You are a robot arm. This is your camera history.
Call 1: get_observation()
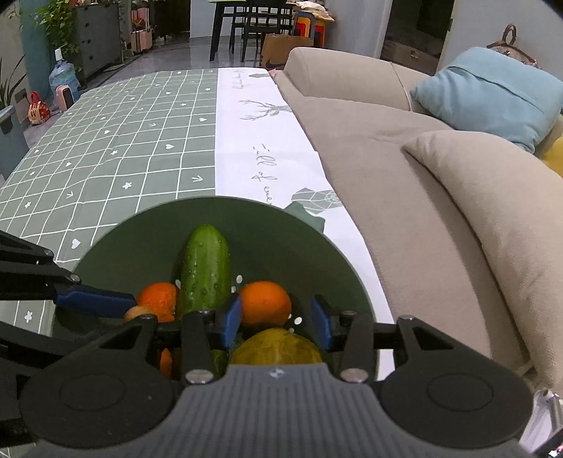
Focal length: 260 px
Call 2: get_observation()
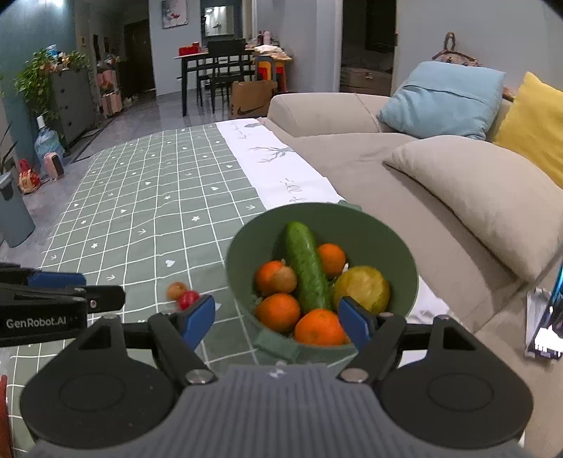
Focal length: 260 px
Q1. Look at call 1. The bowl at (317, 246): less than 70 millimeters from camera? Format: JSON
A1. {"value": false}

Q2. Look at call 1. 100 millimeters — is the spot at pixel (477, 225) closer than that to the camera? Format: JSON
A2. {"value": false}

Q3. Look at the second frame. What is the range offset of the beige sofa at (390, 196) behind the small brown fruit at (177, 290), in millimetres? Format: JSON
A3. {"value_mm": 191}

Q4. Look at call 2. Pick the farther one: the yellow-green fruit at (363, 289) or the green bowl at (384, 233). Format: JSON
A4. {"value": "green bowl"}

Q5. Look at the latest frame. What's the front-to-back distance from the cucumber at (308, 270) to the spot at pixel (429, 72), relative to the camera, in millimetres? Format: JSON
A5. {"value_mm": 490}

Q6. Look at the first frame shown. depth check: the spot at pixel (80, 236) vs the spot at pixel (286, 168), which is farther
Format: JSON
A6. {"value": "spot at pixel (286, 168)"}

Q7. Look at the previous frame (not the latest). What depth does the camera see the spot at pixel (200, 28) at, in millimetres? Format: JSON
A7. {"value_mm": 3315}

